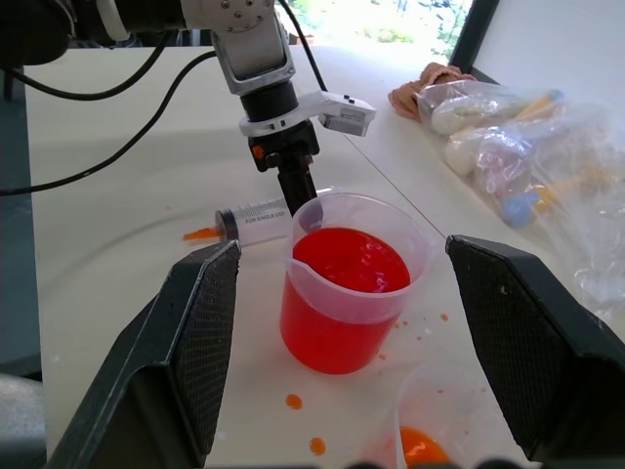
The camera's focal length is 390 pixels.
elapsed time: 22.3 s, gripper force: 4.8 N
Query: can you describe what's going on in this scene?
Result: a gripper's two black jaws are open around a clear plastic beaker of red liquid on a pale table, with another robot arm reaching in behind it. a syringe lies on the table near the beaker, and there are orange drips and a second clear container with some orange liquid at the front. some clear plastic bags with colorful things inside sit off to the right.
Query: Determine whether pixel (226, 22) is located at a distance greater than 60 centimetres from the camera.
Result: no
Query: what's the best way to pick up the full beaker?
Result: grip the sides gently, keep it upright
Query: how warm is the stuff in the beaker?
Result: i can't tell its temperature from a photo.
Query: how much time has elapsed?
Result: 22.3 s have elapsed.
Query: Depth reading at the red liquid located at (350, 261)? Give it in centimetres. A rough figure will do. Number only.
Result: 27
